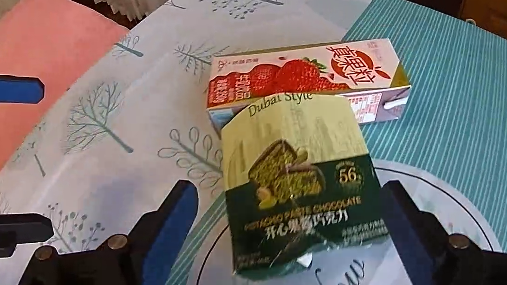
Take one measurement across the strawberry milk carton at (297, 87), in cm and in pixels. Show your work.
Physical span ≈ 13.6 cm
Opposite edges: (207, 95), (407, 78)
Apparent span = √((407 - 207)² + (95 - 78)²) = 201 px
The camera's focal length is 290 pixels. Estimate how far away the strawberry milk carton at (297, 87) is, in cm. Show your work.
Distance from the camera = focal length · physical span / apparent span = 290 · 13.6 / 201 = 19.6 cm
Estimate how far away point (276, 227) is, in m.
0.132
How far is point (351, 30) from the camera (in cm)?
28.0
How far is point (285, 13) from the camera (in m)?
0.307
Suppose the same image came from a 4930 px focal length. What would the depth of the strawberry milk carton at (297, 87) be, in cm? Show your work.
Distance from the camera = focal length · physical span / apparent span = 4930 · 13.6 / 201 = 333.6 cm
